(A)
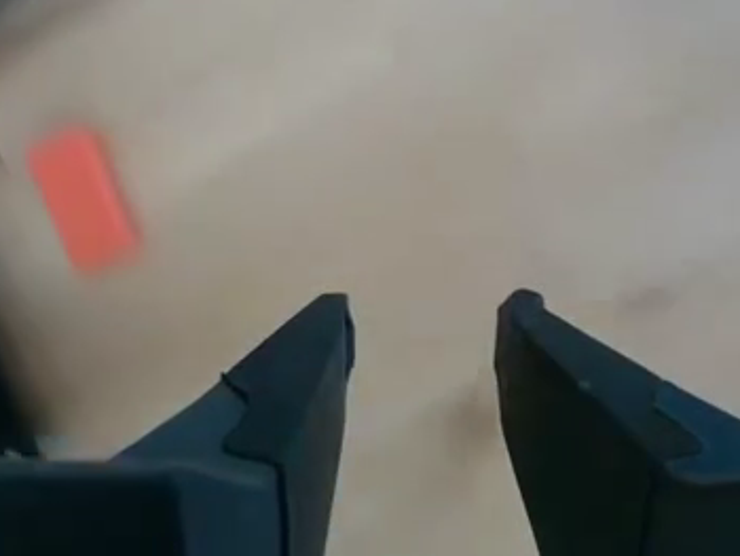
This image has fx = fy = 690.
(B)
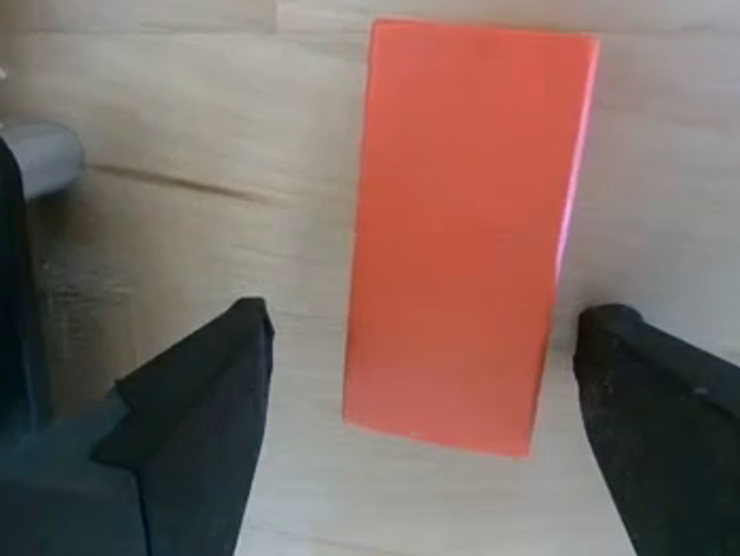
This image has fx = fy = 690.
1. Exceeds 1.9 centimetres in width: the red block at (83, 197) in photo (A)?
Yep.
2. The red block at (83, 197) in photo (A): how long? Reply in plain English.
About 6.7 centimetres.
